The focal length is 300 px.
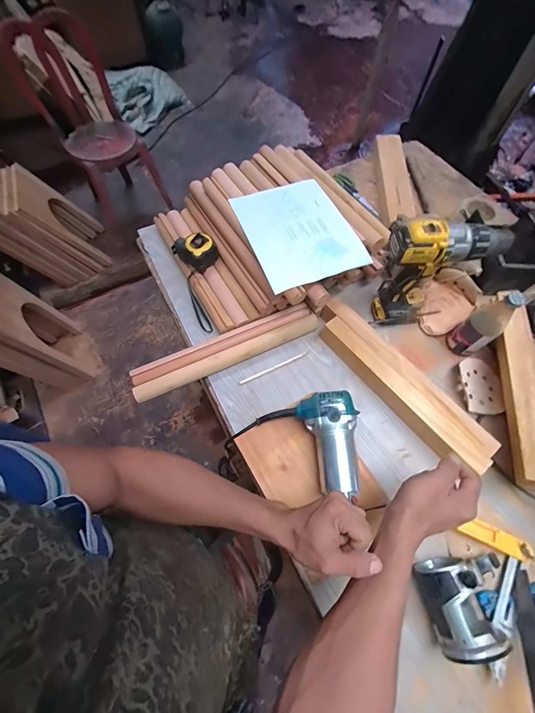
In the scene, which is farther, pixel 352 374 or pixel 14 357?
pixel 14 357

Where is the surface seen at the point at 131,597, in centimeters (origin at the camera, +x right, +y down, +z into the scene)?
(-11.9, 21.0, 26.5)

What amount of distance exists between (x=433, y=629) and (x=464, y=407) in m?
0.368

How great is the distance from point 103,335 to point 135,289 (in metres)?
0.335

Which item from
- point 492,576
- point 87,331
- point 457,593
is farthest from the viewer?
point 87,331

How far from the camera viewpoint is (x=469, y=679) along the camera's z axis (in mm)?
438

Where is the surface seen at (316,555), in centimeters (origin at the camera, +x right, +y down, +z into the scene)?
(5.4, 21.9, 33.4)

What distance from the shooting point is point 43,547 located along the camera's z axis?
21.5 centimetres

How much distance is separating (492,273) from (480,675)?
0.697 m

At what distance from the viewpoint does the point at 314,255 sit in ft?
2.048

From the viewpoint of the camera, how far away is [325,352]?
650 millimetres

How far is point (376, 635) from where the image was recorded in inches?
11.47

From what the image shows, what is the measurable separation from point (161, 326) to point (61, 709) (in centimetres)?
163.0

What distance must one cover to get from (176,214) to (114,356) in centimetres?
111.6

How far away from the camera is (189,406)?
4.793 ft

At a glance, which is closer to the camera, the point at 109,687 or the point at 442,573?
the point at 109,687

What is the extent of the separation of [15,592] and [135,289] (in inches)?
72.81

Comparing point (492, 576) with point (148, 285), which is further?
point (148, 285)

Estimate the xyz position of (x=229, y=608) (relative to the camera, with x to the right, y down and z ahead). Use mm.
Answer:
(-52, 343, 412)

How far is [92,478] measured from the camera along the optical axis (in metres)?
0.346

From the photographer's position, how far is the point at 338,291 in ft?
2.351

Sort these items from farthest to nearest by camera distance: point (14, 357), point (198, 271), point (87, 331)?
point (87, 331) > point (14, 357) > point (198, 271)

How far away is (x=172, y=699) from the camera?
22.8 centimetres
